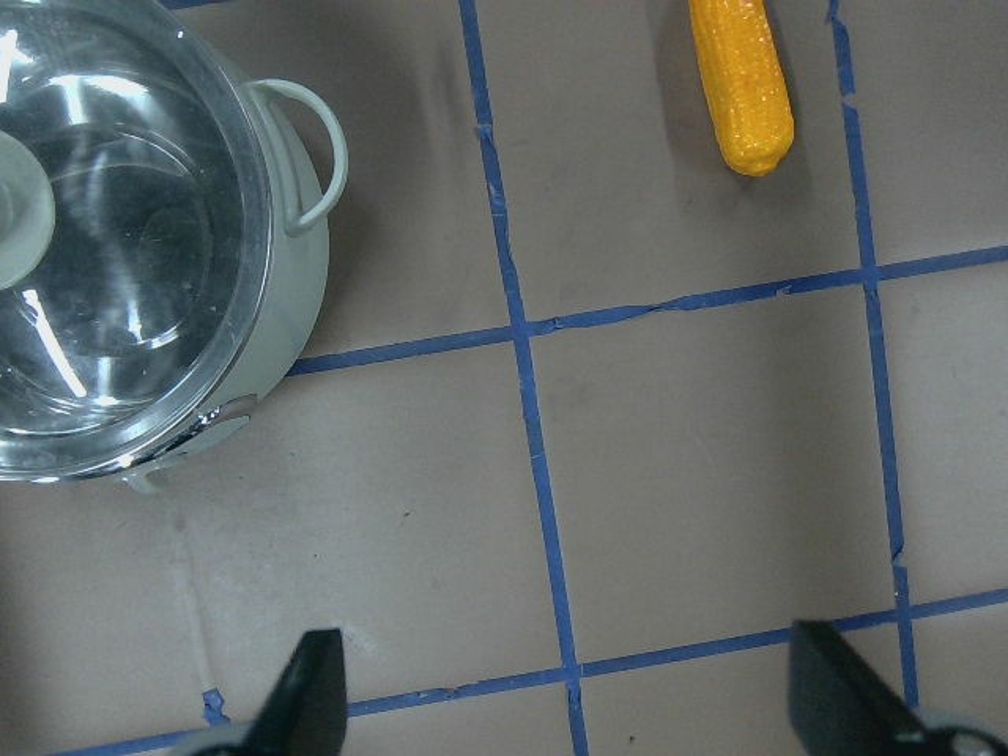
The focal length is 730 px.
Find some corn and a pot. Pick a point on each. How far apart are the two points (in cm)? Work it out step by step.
Corn: at (741, 81), depth ≈ 43.3 cm
Pot: at (144, 237), depth ≈ 41.7 cm
Difference across the image ≈ 36.0 cm
Depth difference = 43.3 - 41.7 = 1.6 cm
Straight-line distance = √(difference across the image² + depth difference²) = √(36.0² + 1.6²) = 36.0 cm
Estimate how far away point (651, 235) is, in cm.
47.5
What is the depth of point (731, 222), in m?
0.476
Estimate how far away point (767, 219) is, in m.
0.477
